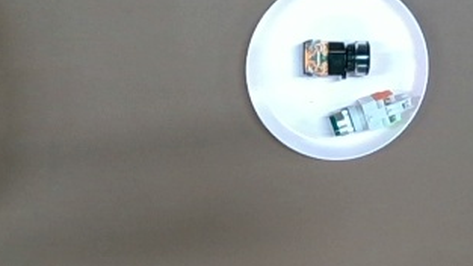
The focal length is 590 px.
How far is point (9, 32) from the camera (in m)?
0.598
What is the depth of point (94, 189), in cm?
63.4
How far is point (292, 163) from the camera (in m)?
0.630
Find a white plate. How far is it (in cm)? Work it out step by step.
Position in the image: (330, 9)
Edges: (247, 68), (428, 68)
Size in pixels = 428 - 247 = 181 px
Physical size ≈ 18.5 cm
Depth = focal length × physical size / size in pixels = 590 × 18.5 / 181 = 60.3 cm
